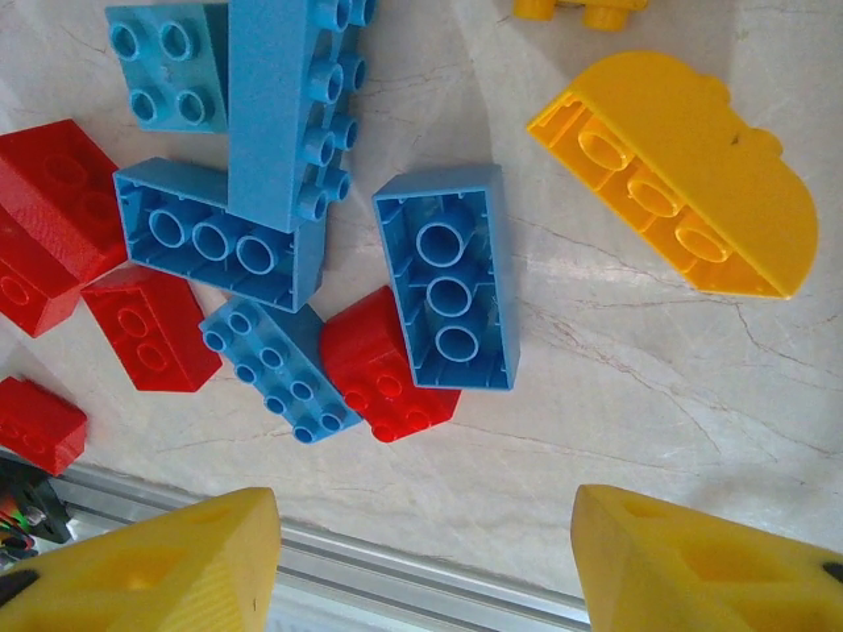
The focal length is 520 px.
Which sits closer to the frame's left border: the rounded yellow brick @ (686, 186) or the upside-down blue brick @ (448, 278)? the upside-down blue brick
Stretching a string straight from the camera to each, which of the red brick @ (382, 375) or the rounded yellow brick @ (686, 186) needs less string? the rounded yellow brick
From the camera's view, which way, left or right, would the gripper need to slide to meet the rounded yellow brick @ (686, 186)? right
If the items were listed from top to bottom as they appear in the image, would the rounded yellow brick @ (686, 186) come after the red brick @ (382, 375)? no
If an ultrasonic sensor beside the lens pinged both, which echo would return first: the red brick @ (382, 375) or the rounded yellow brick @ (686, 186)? the rounded yellow brick
